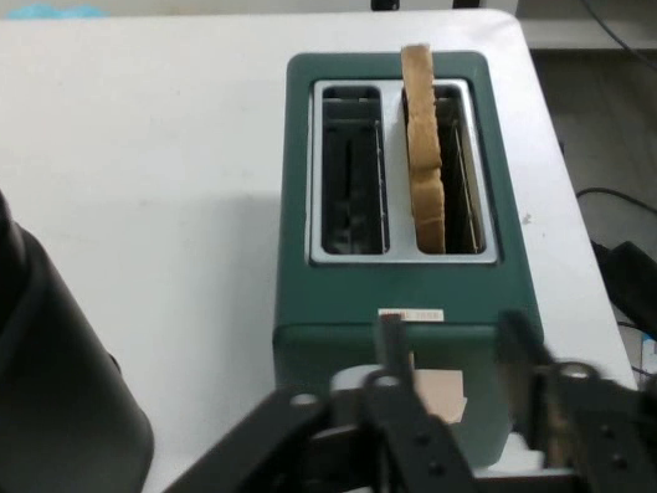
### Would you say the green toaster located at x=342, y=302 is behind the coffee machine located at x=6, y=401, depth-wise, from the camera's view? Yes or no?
Yes

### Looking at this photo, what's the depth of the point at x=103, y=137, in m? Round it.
I'd estimate 0.68 m.

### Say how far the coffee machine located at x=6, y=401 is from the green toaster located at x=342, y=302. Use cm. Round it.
Roughly 15 cm in a straight line.

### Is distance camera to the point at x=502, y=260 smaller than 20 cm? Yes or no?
No

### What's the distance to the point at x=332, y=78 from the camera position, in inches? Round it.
The depth is 18 in.

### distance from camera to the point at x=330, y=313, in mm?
That's 347 mm.

